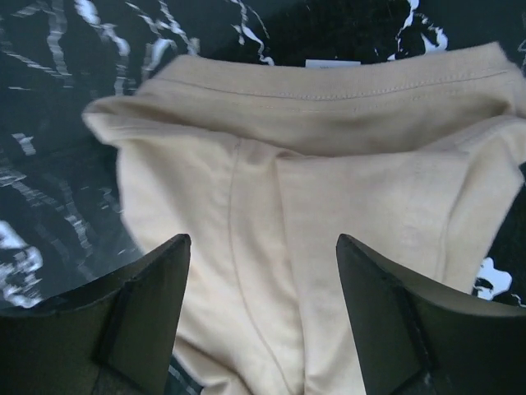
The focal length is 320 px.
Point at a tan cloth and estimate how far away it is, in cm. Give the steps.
Pixel: (261, 160)
Endpoints: (131, 230), (504, 216)
Apparent size = sqrt((504 - 131)^2 + (230 - 216)^2) = 373 px
Physical size ≈ 24.4 cm
Depth = focal length * physical size / apparent size = 320 * 24.4 / 373 = 20.9 cm
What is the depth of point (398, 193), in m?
0.202
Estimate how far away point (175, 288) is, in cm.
12.8
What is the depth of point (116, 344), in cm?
7.8
